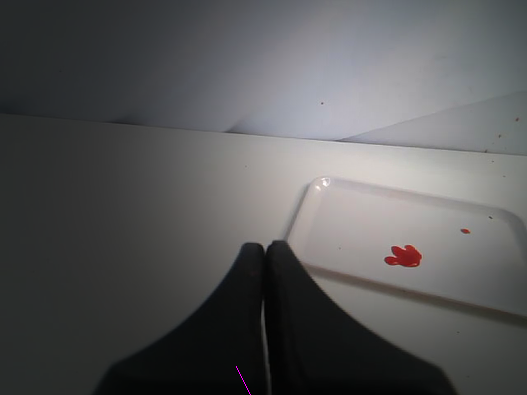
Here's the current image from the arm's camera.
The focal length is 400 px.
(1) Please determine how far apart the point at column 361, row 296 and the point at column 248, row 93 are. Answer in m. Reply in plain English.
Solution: Straight-line distance, the point at column 361, row 296 to the point at column 248, row 93: 0.36 m.
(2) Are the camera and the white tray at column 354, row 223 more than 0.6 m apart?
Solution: Nope
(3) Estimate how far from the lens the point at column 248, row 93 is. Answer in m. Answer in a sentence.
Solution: Measured from the camera, the point at column 248, row 93 is 0.62 m away.
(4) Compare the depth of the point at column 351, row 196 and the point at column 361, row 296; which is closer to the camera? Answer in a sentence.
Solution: Comparing the point at column 351, row 196 with the point at column 361, row 296, the nearer to the camera is the point at column 361, row 296.
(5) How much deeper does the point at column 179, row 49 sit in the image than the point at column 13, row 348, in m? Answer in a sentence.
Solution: The front-to-back separation from the point at column 13, row 348 back to the point at column 179, row 49 is 0.28 m.
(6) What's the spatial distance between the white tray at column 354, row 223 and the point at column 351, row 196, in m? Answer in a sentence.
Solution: The segment joining the white tray at column 354, row 223 and the point at column 351, row 196 has a length of 0.06 m.
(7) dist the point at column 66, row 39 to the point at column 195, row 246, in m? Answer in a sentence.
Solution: Between the point at column 66, row 39 and the point at column 195, row 246, the distance is 0.40 m.
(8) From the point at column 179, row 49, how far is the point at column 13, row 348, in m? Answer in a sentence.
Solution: In the real scene, the point at column 179, row 49 and the point at column 13, row 348 are separated by 0.43 m, point to point.
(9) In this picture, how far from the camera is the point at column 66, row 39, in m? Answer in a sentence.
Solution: The distance from the camera to the point at column 66, row 39 is 0.60 m.
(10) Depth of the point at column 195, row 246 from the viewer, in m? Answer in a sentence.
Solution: The scene depth at the point at column 195, row 246 is 0.43 m.
